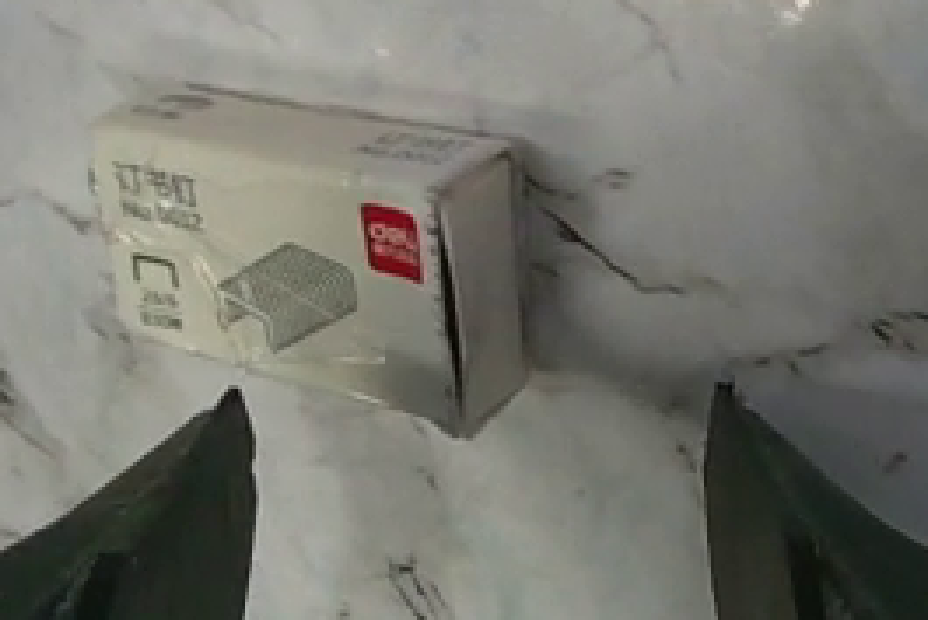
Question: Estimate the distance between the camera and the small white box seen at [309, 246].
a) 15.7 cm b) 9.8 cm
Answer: a)

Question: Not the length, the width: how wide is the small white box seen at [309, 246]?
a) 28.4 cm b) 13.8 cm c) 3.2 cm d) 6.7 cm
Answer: c)

